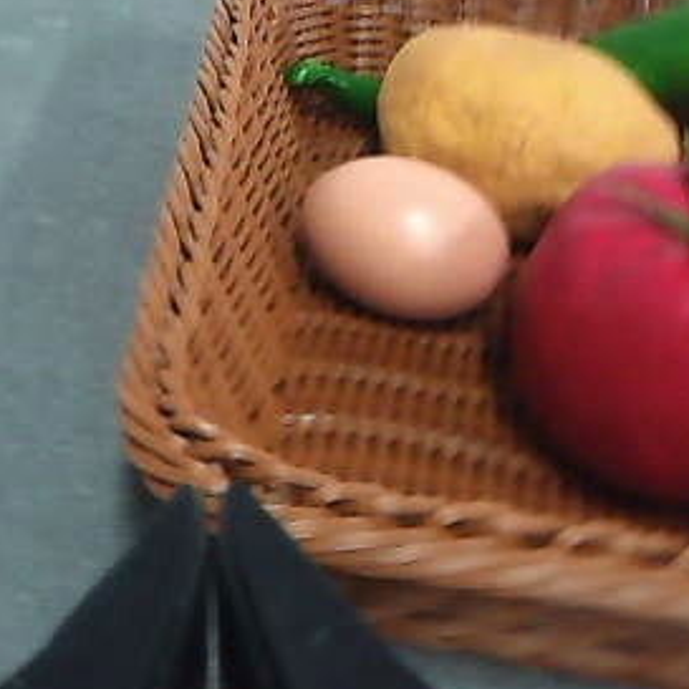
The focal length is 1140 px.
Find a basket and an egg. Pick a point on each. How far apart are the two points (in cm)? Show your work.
Basket: at (377, 432), depth ≈ 29.1 cm
Egg: at (400, 230), depth ≈ 30.9 cm
Offset across the image ≈ 5.2 cm
Depth offset = 30.9 - 29.1 = 1.8 cm
Total distance = √(offset across the image² + depth offset²) = √(5.2² + 1.8²) = 5.5 cm
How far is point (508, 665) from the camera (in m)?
0.25
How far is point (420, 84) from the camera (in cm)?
35.0
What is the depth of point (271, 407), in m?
0.29
